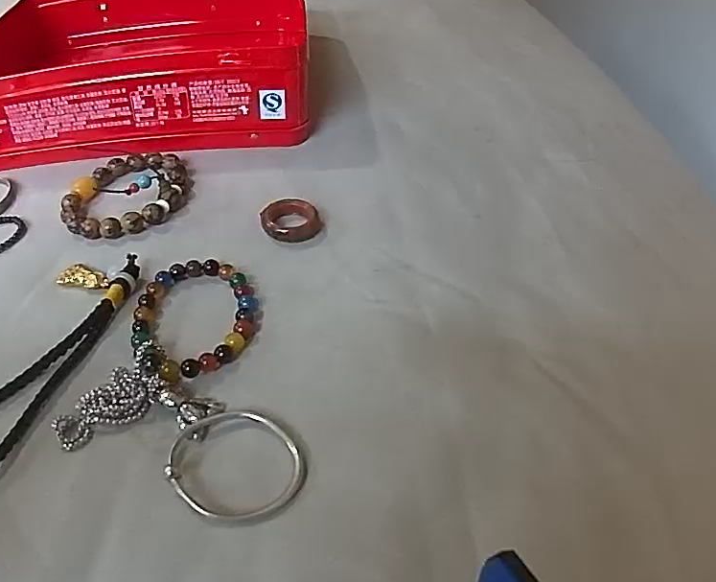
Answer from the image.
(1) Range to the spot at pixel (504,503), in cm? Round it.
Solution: 20 cm.
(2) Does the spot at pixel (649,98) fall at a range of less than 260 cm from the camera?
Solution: Yes.
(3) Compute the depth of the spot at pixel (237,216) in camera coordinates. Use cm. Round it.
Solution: 31 cm.
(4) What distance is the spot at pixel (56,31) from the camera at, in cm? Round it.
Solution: 48 cm.
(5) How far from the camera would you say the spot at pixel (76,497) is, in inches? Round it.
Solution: 7 in.
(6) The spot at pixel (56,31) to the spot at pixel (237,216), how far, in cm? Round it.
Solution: 35 cm.
